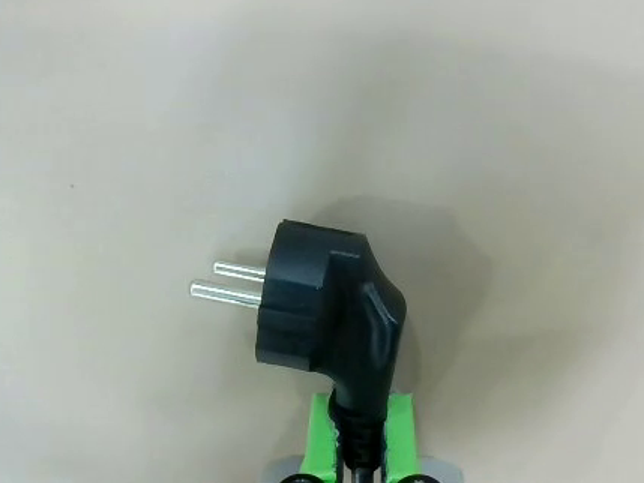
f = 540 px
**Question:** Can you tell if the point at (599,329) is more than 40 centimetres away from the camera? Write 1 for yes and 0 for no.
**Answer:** 0

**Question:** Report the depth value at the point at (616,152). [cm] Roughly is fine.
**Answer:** Around 14 centimetres

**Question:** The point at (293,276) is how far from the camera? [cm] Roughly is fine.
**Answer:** Around 11 centimetres

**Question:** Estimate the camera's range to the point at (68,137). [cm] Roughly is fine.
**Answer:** Around 15 centimetres

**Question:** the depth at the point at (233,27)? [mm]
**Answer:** Around 138 millimetres

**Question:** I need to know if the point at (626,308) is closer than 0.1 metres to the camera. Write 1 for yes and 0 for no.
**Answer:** 0

